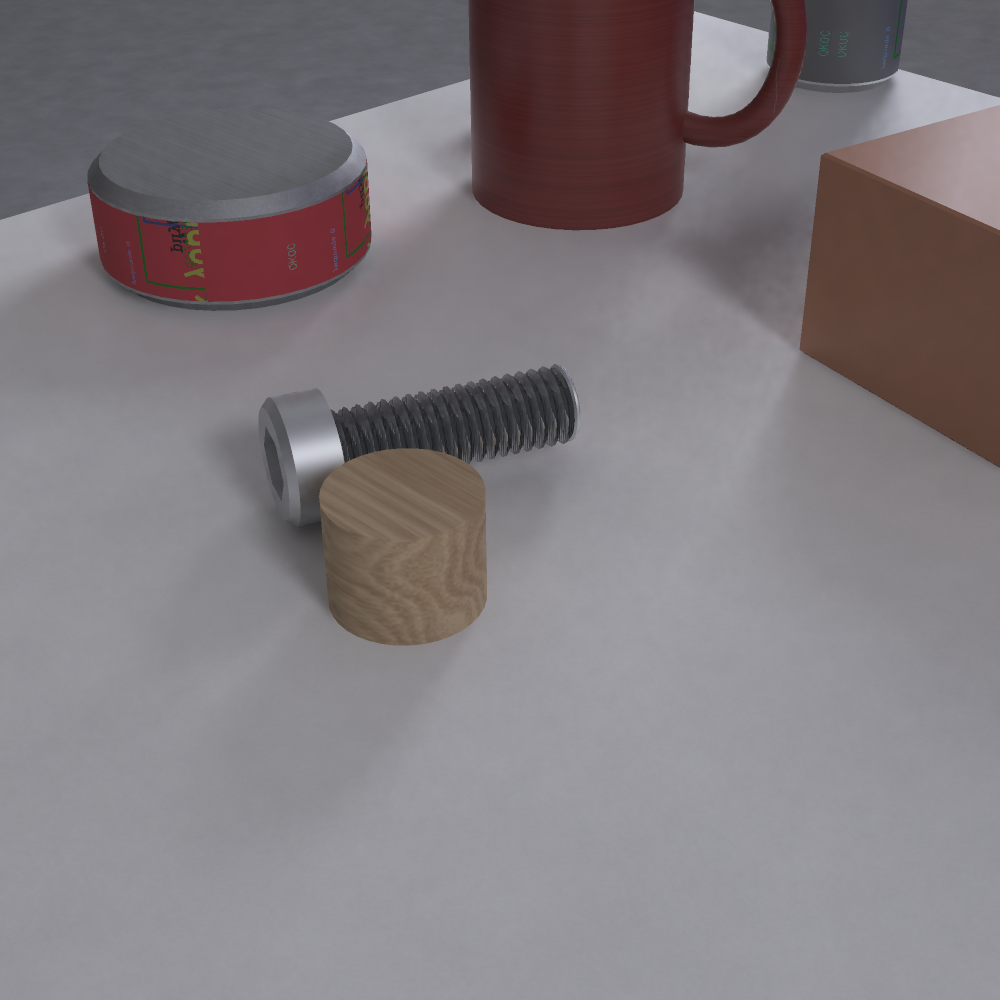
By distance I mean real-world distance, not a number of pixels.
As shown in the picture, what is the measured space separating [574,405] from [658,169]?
16.1cm

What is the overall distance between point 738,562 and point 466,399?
0.07 m

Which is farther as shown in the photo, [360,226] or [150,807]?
[360,226]

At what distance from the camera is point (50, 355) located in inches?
17.31

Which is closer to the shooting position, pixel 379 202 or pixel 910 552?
pixel 910 552

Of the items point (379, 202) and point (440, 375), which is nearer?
point (440, 375)

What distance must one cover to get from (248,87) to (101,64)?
0.39m

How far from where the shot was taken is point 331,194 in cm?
45.6

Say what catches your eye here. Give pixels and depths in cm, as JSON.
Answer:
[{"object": "cylinder", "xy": [404, 545], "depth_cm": 31.5}]

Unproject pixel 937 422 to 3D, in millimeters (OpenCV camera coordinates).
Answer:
(113, -20, 398)

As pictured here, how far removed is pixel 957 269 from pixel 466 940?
0.684ft

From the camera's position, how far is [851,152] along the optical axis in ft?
1.32

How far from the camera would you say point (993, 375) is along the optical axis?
377 millimetres

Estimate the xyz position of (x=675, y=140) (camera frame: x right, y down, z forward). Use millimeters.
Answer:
(58, -118, 509)

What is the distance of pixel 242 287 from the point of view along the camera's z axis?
0.45 m

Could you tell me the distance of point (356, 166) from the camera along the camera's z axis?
1.540 feet

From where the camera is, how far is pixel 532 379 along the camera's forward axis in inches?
14.89

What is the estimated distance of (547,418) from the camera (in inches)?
14.74
